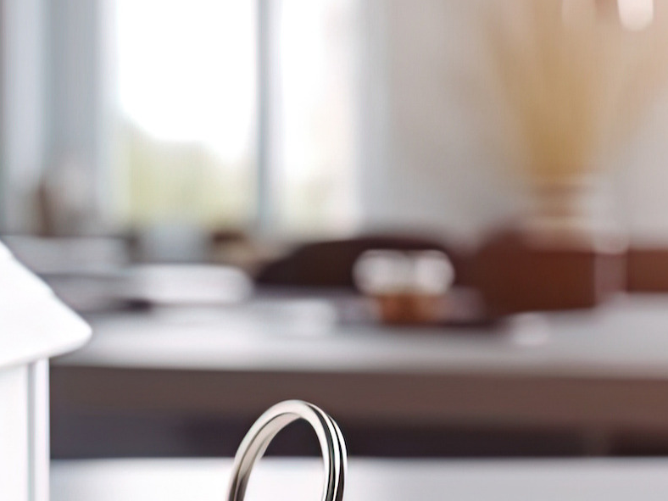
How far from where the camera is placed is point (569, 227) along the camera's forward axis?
2730 mm

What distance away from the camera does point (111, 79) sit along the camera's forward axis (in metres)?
6.73

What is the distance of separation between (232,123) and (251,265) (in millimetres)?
1768

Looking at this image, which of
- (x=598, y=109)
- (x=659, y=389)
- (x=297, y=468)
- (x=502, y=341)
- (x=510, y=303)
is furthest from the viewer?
(x=598, y=109)

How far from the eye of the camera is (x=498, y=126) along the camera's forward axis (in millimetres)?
6178

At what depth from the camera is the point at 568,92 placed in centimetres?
588

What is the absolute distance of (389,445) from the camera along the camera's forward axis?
238 centimetres

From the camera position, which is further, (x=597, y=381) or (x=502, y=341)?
(x=502, y=341)

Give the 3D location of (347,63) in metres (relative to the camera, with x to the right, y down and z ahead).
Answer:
(0.05, -0.74, 6.45)

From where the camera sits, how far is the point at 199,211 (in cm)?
670

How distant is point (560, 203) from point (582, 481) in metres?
4.88

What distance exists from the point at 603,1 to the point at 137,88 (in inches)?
124

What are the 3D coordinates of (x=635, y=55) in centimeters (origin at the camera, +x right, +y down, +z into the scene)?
(108, -70, 598)

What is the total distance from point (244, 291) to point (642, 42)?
116 inches

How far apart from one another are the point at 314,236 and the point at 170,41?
47.2 inches

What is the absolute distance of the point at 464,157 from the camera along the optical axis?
20.4ft

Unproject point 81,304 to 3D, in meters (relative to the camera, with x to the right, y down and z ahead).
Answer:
(-0.40, 0.09, 2.54)

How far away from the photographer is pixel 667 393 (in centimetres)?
169

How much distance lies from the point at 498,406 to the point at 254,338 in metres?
0.45

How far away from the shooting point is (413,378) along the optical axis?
169 cm

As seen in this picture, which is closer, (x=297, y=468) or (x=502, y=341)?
(x=297, y=468)

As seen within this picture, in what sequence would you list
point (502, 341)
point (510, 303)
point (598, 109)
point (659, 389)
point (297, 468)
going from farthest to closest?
point (598, 109) → point (510, 303) → point (502, 341) → point (659, 389) → point (297, 468)

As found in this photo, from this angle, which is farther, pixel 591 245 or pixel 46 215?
pixel 46 215
